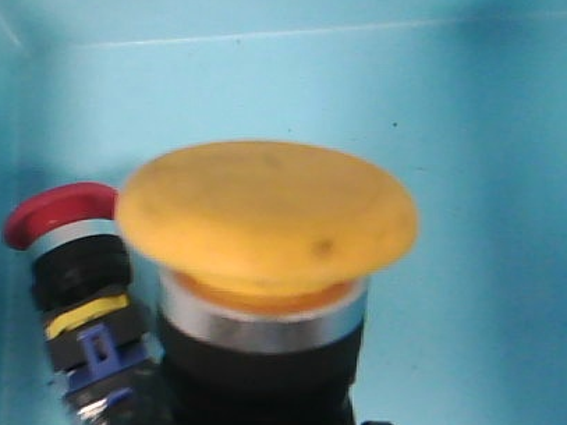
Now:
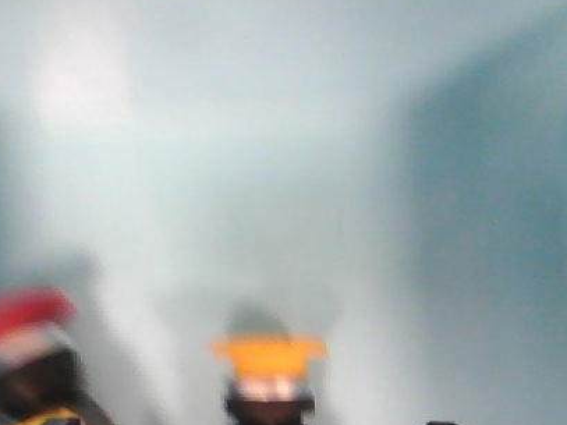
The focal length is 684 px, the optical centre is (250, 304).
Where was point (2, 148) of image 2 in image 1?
[55, 61]
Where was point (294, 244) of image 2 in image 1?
[348, 150]
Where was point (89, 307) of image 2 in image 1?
hidden
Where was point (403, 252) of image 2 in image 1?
[461, 156]
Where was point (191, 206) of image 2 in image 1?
[243, 115]
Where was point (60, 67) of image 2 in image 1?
out of view
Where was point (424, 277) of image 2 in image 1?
[483, 181]
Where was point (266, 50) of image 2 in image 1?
out of view
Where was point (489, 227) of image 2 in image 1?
[551, 129]
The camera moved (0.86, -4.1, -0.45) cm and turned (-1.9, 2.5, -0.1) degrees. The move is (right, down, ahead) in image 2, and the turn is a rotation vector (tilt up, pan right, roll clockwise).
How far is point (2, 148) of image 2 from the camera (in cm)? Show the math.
Same point in image 1: (55, 61)
Lens distortion: small
With the camera's turn undone = (55, 61) rotated by (1.9, -2.5, 0.1) degrees = (20, 31)
Parallax in y = 31 - 148 = -117 px
Pixels from centre = 31 - 304 = -273 px
Depth = (focal length * move down - pixels from centre * move ahead) / parallax = (684 * (-4.1) - (-273) * (-0.45)) / (-117) = (-2804.4 - 122.85) / (-117) = -2927.25 / (-117) = 25.0 cm
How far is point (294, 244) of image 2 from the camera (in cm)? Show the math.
Same point in image 1: (348, 150)
Lens distortion: small
With the camera's turn undone = (348, 150) rotated by (1.9, -2.5, 0.1) degrees = (319, 127)
Parallax in y = 127 - 244 = -117 px
Pixels from centre = 127 - 304 = -177 px
Depth = (focal length * move down - pixels from centre * move ahead) / parallax = (684 * (-4.1) - (-177) * (-0.45)) / (-117) = (-2804.4 - 79.65) / (-117) = -2884.05 / (-117) = 24.7 cm
